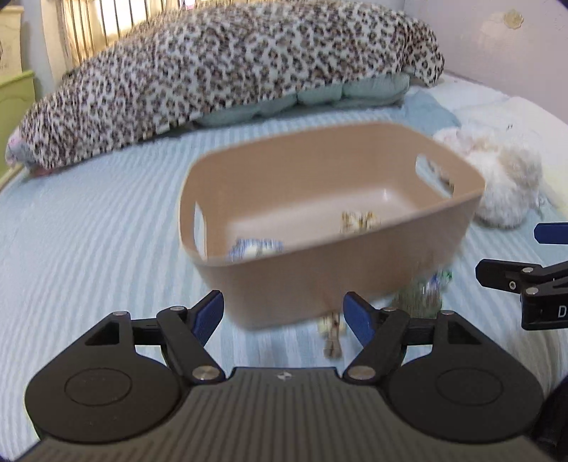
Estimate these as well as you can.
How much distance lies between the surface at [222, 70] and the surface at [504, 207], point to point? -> ~67.2 centimetres.
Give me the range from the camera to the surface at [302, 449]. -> ~3.7 centimetres.
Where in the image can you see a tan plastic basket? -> [355, 280]
